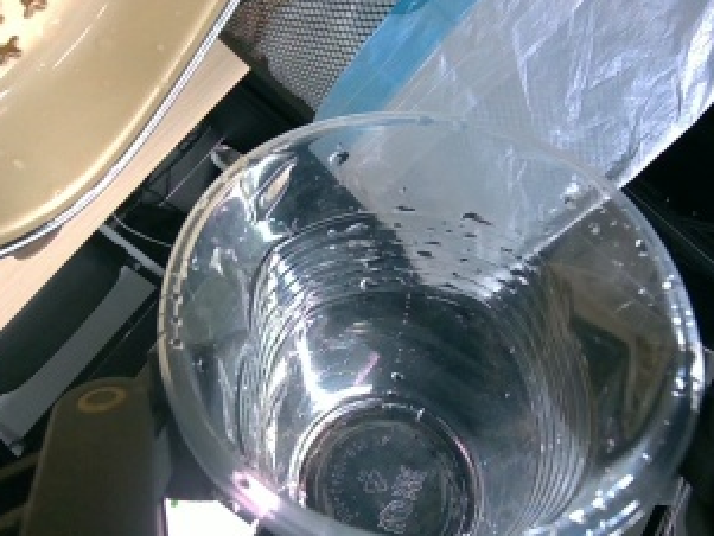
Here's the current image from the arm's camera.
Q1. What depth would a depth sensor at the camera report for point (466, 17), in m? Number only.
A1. 0.203

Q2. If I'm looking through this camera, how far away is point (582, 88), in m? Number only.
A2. 0.213

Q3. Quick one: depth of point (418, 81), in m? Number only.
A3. 0.228

